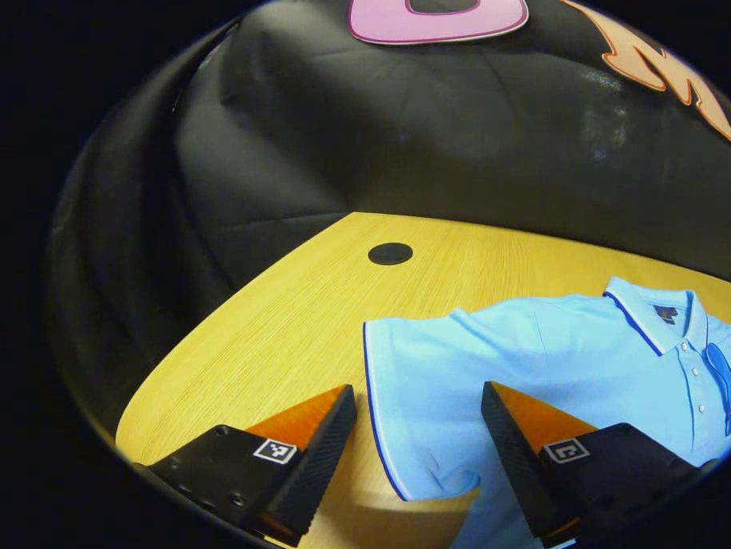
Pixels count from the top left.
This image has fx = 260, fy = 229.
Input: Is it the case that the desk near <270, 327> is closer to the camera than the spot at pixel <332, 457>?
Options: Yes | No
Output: No
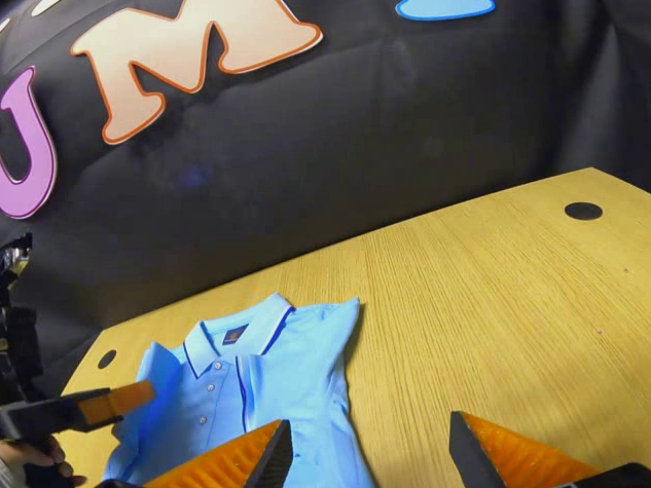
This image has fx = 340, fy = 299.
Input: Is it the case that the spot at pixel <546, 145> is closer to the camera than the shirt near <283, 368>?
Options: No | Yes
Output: No
